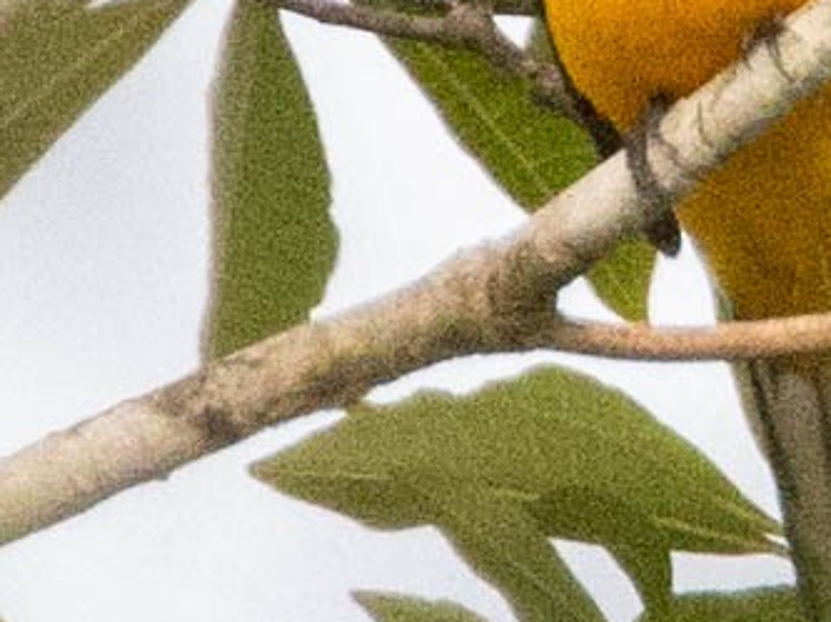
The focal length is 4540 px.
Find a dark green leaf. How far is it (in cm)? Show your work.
Location: (265, 188)
Edge pixels: (260, 1), (265, 335)
Span in pixels = sqrt((265 - 260)^2 + (335 - 1)^2) = 334 px
Physical span: about 6.0 cm
Distance = focal length * physical span / span in pixels = 4540 * 6.0 / 334 = 81.6 cm
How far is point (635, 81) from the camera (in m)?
1.085
